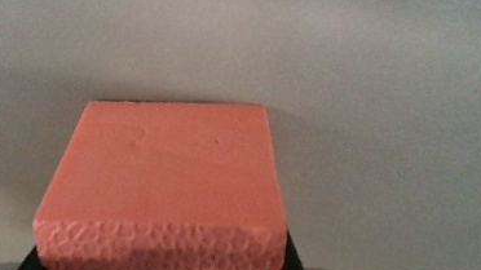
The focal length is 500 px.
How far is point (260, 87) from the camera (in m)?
0.167
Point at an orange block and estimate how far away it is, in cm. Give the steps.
Position in the image: (162, 228)
Edges: (35, 235), (285, 235)
Size in pixels = 285 - 35 = 250 px
Physical size ≈ 5.8 cm
Depth = focal length × physical size / size in pixels = 500 × 5.8 / 250 = 11.6 cm
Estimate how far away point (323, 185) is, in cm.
18.0
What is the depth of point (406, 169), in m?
0.175
